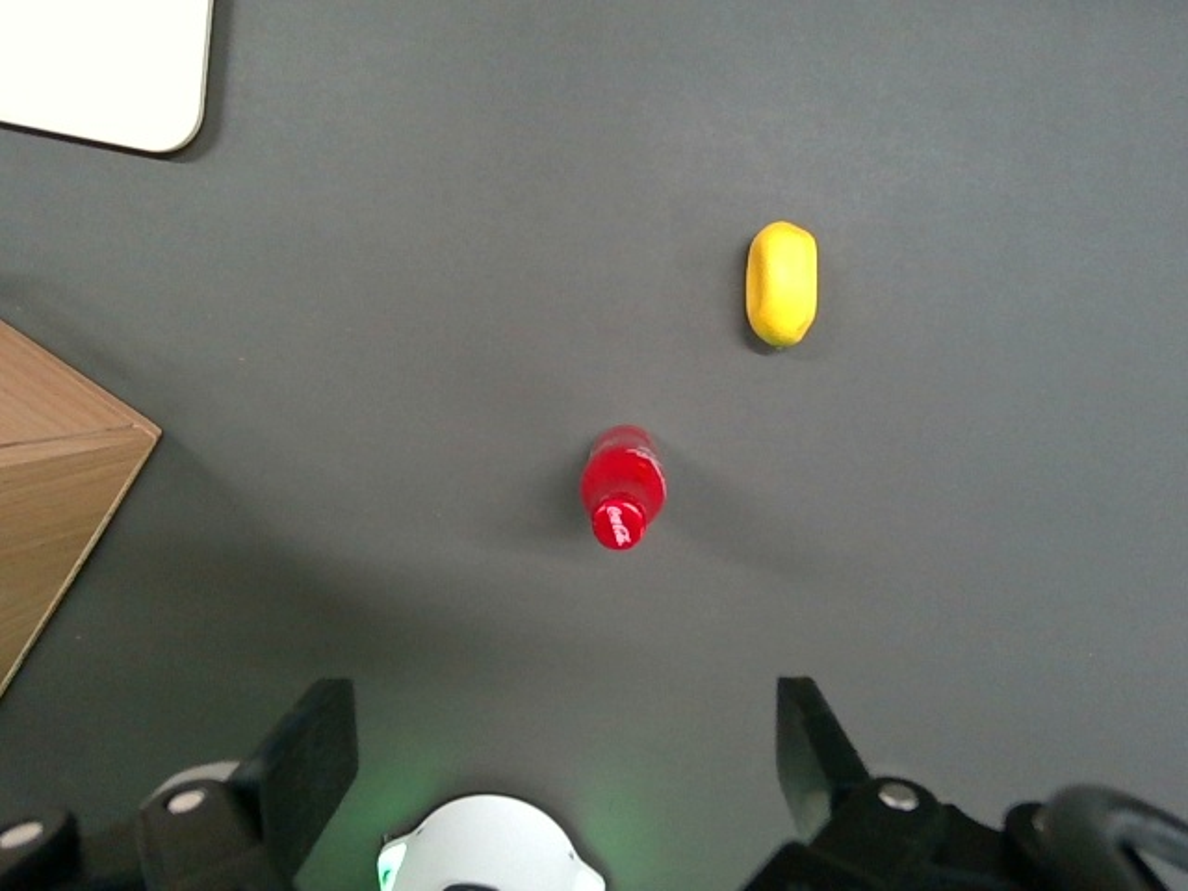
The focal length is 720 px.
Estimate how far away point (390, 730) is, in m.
0.584
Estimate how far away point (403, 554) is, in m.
0.560
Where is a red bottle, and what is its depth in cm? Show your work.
Position in the image: (620, 477)
Opposite edges: (584, 500), (662, 474)
Apparent span = √((662 - 584)² + (500 - 474)²) = 82 px
Actual span ≈ 4.9 cm
Depth = focal length · actual span / apparent span = 720 · 4.9 / 82 = 43.0 cm
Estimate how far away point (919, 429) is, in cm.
53.4
